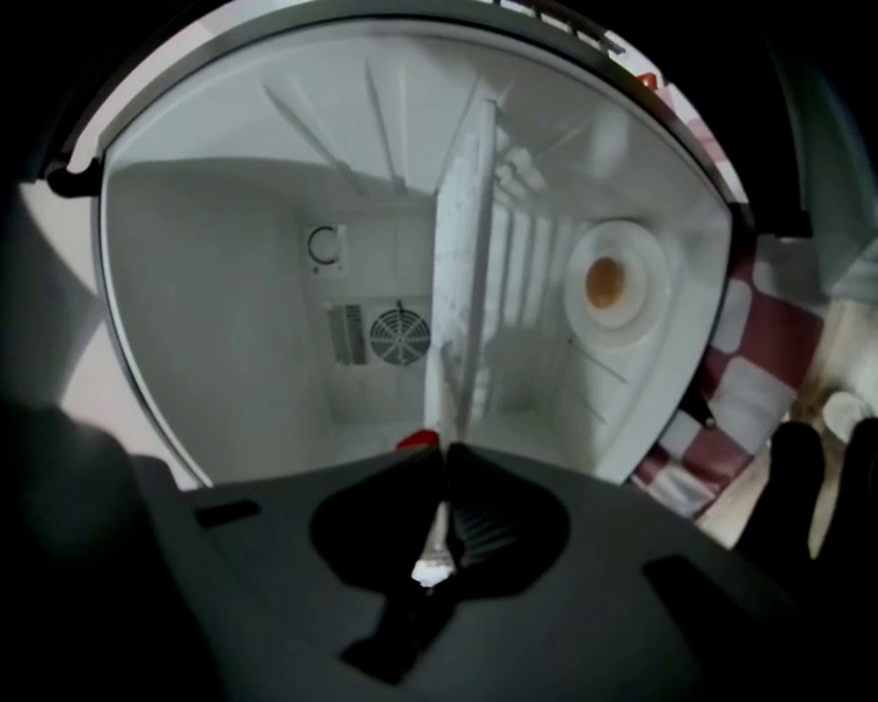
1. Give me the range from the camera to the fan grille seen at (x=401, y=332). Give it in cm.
26.7
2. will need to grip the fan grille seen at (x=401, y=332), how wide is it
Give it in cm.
7.9
